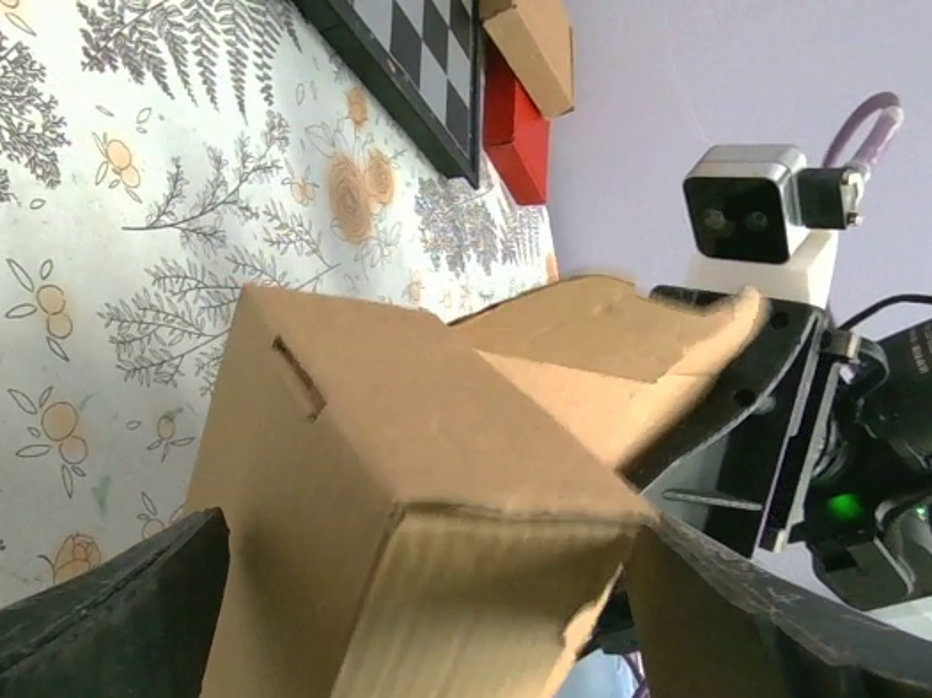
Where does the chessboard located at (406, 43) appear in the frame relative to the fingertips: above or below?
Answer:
above
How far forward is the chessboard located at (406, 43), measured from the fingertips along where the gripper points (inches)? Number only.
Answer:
13.9
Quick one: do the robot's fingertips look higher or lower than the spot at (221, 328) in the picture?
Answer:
lower
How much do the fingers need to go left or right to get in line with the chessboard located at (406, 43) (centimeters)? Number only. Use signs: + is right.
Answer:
-1.9
